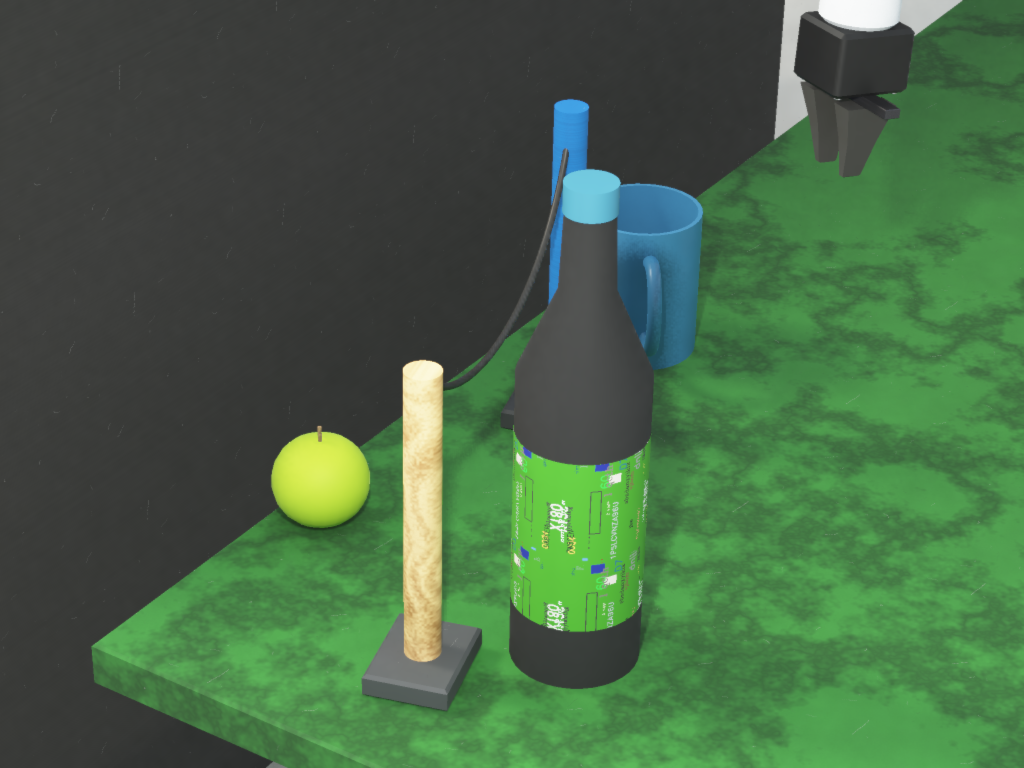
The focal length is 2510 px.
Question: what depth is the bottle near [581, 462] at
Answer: 135 centimeters.

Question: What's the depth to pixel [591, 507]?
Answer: 137 centimeters.

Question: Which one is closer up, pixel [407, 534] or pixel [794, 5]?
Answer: Pixel [407, 534].

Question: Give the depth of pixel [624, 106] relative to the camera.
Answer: 257 centimeters.

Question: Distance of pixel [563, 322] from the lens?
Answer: 133 centimeters.

